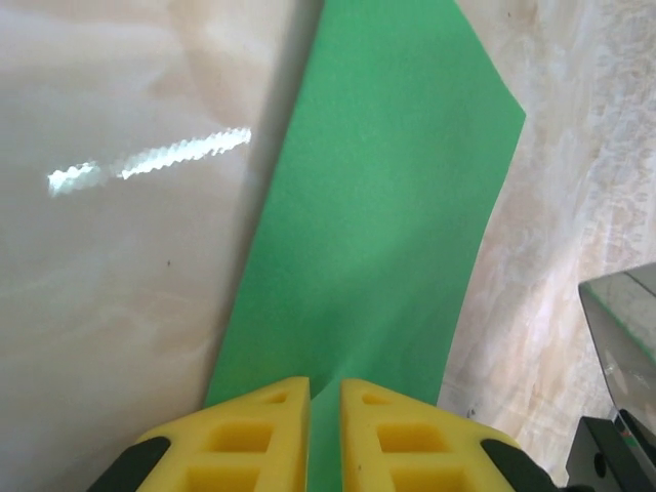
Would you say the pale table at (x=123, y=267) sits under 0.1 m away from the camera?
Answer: Yes.
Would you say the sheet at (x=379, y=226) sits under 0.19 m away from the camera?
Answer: Yes.
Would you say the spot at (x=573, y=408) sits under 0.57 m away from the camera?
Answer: Yes.
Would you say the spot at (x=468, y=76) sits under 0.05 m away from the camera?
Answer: No.
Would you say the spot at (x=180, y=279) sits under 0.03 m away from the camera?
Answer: No.
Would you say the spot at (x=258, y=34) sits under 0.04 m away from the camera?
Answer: No.
